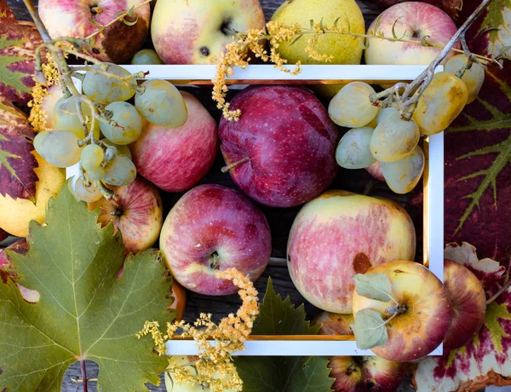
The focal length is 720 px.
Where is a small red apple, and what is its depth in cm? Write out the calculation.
Position in the image: (279, 145)
Opposite edges: (253, 86), (305, 202)
Apparent size = √((305 − 253)² + (202 − 86)²) = 127 px
Real size ≈ 7.5 cm
Distance from the camera = focal length × real size ÷ apparent size = 720 × 7.5 ÷ 127 = 42.5 cm
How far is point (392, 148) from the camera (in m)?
0.370
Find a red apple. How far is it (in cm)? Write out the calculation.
Position in the image: (345, 244)
Opposite edges: (292, 279), (399, 206)
Apparent size = √((399 − 292)² + (279 − 206)²) = 130 px
Real size ≈ 7.8 cm
Distance from the camera = focal length × real size ÷ apparent size = 720 × 7.8 ÷ 130 = 43.2 cm
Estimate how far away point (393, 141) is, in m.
0.367
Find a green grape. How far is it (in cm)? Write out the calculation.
Position in the image: (440, 103)
Opposite edges: (422, 133), (457, 77)
Apparent size = √((457 − 422)² + (133 − 77)²) = 66 px
Real size ≈ 3.5 cm
Distance from the camera = focal length × real size ÷ apparent size = 720 × 3.5 ÷ 66 = 38.2 cm
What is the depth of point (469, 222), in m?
0.478
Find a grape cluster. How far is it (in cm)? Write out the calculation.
Position in the image: (399, 129)
Opposite edges: (336, 160), (483, 75)
Apparent size = √((483 − 336)² + (160 − 75)²) = 170 px
Real size ≈ 9.2 cm
Distance from the camera = focal length × real size ÷ apparent size = 720 × 9.2 ÷ 170 = 39.0 cm
